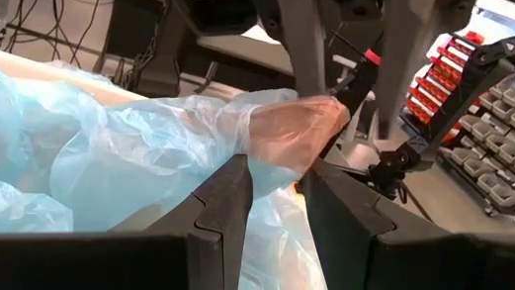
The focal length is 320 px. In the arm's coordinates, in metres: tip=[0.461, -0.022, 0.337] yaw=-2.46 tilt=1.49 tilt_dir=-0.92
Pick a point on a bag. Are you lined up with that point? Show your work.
Bag: pixel (273, 136)
Going straight down, the gripper lands at: (281, 171)
Error right in the picture ~ -0.008 m
Error up in the picture ~ 0.001 m
Picture right, in the arm's axes = (cos(yaw), sin(yaw)) = (cos(-2.46), sin(-2.46)) = (-0.777, -0.630)
Picture up, in the arm's axes = (-sin(yaw), cos(yaw)) = (0.630, -0.777)
Move = error right * picture right + error up * picture up = -0.008 * (-0.777, -0.630) + 0.001 * (0.630, -0.777) = (0.007, 0.004) m
New position = tip + move = (0.461, -0.022) + (0.007, 0.004) = (0.468, -0.018) m
Distance to move = sqrt(0.007**2 + 0.004**2) = 0.008 m
Lined up (within 0.02 m)? 0.008 < 0.02, so yes
